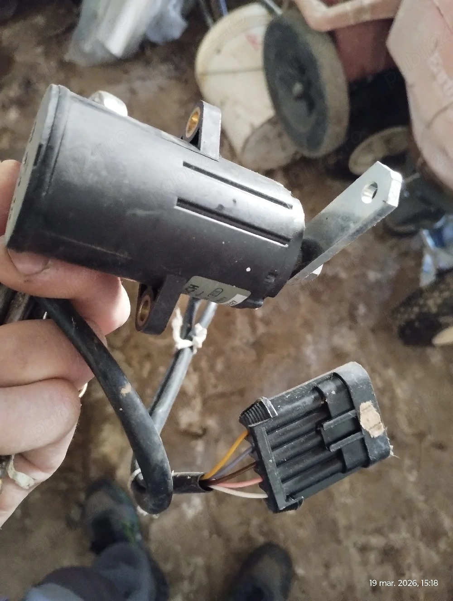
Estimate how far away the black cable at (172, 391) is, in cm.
25.6
